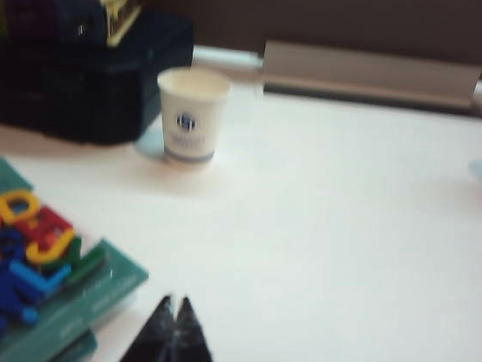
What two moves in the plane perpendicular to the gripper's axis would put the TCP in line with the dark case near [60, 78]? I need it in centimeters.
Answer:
Left by 14.8 cm, down by 4.4 cm.
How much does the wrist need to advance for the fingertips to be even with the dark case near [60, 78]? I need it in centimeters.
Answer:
31.8 cm.
